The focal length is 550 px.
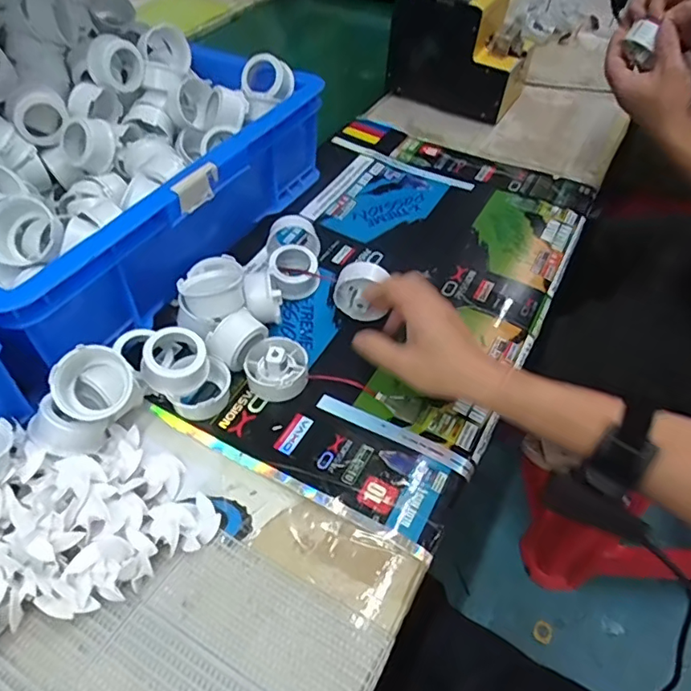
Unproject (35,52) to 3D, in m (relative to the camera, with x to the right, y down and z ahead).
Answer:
(-0.304, -0.287, 0.536)

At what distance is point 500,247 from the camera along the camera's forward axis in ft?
1.971

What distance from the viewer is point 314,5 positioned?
3.907ft

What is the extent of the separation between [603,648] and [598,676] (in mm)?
50

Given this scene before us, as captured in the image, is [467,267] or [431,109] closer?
[467,267]

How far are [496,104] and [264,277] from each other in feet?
1.582

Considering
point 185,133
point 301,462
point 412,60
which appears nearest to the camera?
point 301,462

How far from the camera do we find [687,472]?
1.146 feet

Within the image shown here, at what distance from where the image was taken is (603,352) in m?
0.759

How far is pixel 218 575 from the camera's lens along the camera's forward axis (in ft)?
1.234

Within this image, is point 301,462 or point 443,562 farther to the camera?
point 443,562

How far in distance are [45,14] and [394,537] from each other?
57.5cm

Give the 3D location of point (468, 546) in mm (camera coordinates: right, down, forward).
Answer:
(244, 400, 1086)

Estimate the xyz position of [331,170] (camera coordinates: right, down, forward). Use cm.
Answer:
(-1.8, -22.2, 69.3)

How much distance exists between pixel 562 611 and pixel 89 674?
3.181ft

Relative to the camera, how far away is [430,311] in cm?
42.7

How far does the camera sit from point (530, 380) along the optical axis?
16.07 inches

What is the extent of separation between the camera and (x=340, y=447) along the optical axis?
441mm

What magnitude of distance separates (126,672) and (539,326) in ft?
1.440

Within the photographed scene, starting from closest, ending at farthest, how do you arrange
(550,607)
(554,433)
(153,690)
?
(153,690), (554,433), (550,607)

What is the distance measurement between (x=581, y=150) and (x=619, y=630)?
0.867m

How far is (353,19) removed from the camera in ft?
3.800

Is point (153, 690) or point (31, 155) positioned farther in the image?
point (31, 155)
